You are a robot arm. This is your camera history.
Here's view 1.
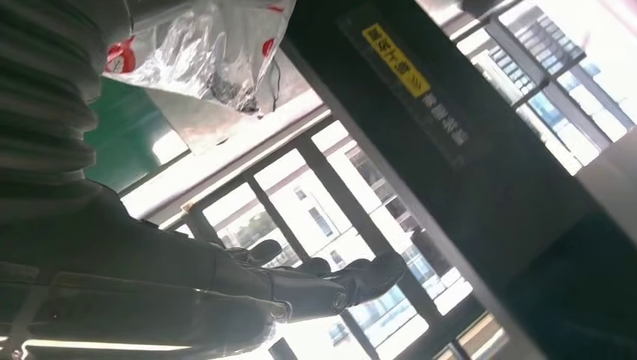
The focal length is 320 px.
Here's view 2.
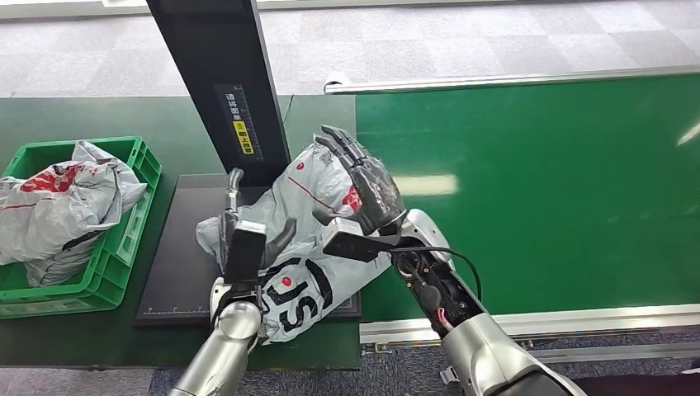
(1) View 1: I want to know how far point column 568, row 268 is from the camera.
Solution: 8.7 in
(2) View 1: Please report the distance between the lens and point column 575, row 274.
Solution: 8.7 in
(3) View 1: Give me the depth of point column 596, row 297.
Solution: 8.5 in
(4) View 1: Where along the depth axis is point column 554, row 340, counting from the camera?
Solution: 8.5 in
